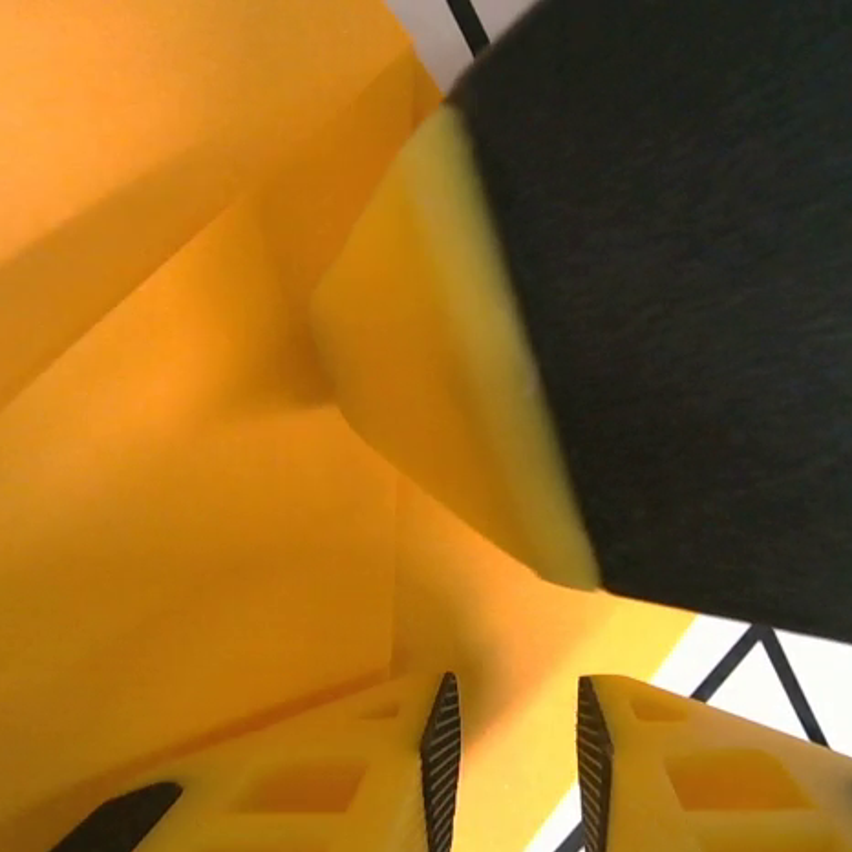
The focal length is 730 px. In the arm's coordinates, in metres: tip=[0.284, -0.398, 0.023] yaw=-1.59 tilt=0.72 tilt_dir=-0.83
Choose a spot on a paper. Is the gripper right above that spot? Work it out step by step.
Paper: pixel (149, 459)
Where the gripper would land: (471, 680)
Gap right in the image ≈ -0.043 m
Gap up in the image ≈ 0.032 m
Image right, in the arm's axes = (cos(yaw), sin(yaw)) = (cos(-1.59), sin(-1.59)) = (-0.019, -1.000)
Image up, in the arm's axes = (-sin(yaw), cos(yaw)) = (1.000, -0.019)
Move = gap right × image right + gap up × image up = -0.043 × (-0.019, -1.000) + 0.032 × (1.000, -0.019) = (0.033, 0.042) m
Target = tip + move = (0.284, -0.398) + (0.033, 0.042) = (0.317, -0.356) m
Distance to move = √(0.033² + 0.042²) = 0.053 m
Lined up (within 0.02 m)? 0.053 ≥ 0.02, so no
